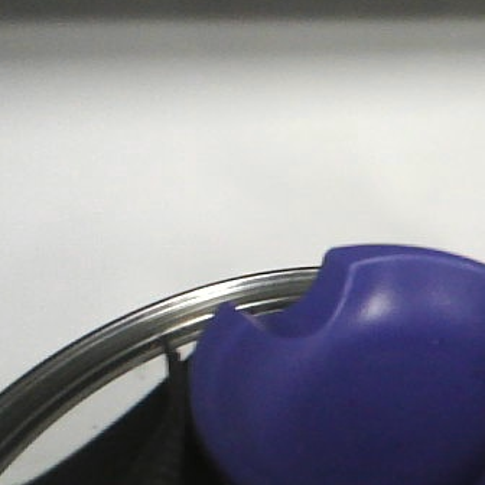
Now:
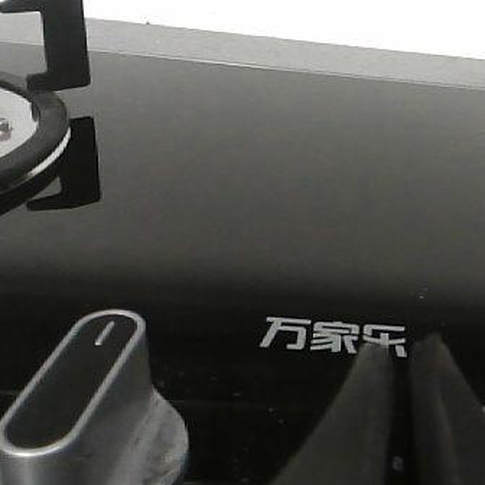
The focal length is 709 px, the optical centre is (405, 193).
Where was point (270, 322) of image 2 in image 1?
out of view
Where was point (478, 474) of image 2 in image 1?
on the gripper
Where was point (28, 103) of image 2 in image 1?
out of view
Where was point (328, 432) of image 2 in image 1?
on the gripper
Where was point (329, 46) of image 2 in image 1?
out of view
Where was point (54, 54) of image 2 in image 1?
out of view
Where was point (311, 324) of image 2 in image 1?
out of view
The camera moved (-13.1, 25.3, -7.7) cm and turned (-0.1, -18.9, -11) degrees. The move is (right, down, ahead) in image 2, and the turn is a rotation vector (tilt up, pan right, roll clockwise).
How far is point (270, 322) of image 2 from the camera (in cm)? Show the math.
Same point in image 1: out of view, so can't triangulate
Depth by eye ≈ 24.1 cm
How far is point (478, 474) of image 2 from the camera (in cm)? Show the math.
Same point in image 1: it moves with the camera, so can't triangulate
Depth by eye ≈ 7.8 cm
